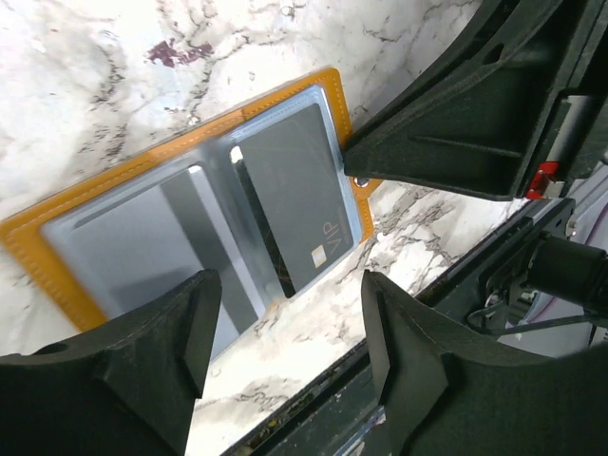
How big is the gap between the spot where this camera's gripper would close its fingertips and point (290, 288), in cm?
4.8

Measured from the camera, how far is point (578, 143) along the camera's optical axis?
15.2cm

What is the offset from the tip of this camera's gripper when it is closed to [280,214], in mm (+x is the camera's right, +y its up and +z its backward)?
(-6, 28, -31)

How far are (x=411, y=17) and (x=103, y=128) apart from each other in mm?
178

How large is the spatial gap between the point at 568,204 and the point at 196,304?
478 millimetres

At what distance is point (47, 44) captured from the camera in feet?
0.39

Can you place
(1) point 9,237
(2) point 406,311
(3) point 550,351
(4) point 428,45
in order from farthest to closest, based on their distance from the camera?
1. (3) point 550,351
2. (4) point 428,45
3. (1) point 9,237
4. (2) point 406,311

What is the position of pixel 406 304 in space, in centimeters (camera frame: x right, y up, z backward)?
(2.8, -2.0, -10.4)

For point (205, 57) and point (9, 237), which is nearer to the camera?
point (9, 237)

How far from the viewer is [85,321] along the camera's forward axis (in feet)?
0.48

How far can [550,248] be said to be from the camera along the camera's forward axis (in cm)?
38.7

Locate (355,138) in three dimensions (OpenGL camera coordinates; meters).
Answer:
(0.026, 0.050, -0.198)

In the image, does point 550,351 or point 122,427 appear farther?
point 550,351

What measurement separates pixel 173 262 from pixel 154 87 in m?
0.07

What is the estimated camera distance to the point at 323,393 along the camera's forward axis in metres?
0.27

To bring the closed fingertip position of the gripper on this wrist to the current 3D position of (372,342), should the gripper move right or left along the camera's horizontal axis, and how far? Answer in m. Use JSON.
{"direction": "right", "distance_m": 0.030}

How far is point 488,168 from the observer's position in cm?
17.9

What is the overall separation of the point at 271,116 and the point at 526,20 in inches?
4.11

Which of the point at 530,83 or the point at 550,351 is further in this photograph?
the point at 550,351

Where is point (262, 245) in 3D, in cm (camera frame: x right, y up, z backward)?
(-2.1, -0.6, -18.0)

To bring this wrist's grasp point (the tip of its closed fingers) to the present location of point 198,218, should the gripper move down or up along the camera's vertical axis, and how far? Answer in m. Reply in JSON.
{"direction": "up", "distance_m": 0.025}

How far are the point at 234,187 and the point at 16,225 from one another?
7.9 centimetres

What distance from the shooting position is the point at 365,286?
0.15 m

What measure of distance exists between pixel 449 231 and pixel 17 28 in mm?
289

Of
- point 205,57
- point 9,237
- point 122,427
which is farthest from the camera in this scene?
point 205,57

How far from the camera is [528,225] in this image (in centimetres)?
39.8

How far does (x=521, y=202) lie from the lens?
14.80 inches
